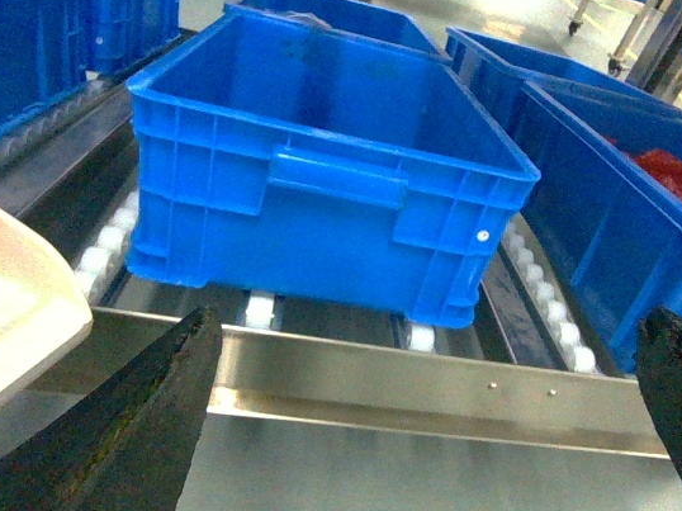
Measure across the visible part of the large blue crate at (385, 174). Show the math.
Real size ≈ 29.7 cm
Opposite edges: (137, 136), (526, 197)
Apparent size = √((526 − 137)² + (197 − 136)²) = 394 px
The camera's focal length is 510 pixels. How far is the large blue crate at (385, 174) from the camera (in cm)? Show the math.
Distance = focal length × real size / apparent size = 510 × 29.7 / 394 = 38.4 cm
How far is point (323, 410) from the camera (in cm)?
42.4
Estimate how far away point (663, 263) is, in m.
0.453
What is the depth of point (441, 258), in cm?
43.1
